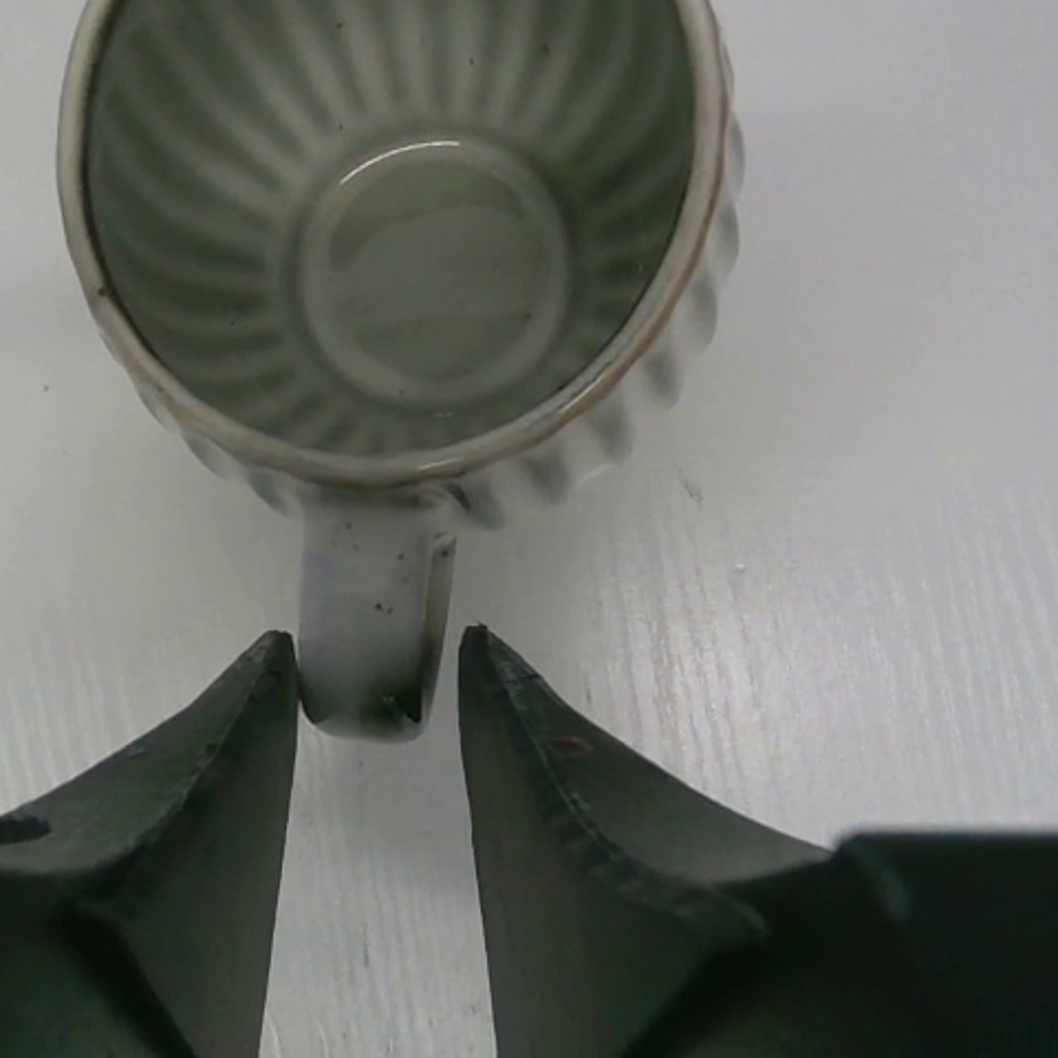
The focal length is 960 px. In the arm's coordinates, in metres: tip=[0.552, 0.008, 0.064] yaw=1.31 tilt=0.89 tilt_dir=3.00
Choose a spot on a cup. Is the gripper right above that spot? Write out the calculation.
Cup: pixel (397, 188)
Spot straight below the gripper: (382, 651)
Error right in the image ≈ -0.001 m
Error up in the image ≈ 0.080 m
Image right, in the arm's axes = (cos(yaw), sin(yaw)) = (cos(1.31), sin(1.31)) = (0.258, 0.966)
Image up, in the arm's axes = (-sin(yaw), cos(yaw)) = (-0.966, 0.258)
Move = error right × image right + error up × image up = -0.001 × (0.258, 0.966) + 0.080 × (-0.966, 0.258) = (-0.078, 0.020) m
Target = tip + move = (0.552, 0.008) + (-0.078, 0.020) = (0.474, 0.028) m
Distance to move = √((-0.078)² + 0.020²) = 0.081 m
Lined up (within 0.02 m)? 0.081 ≥ 0.02, so no
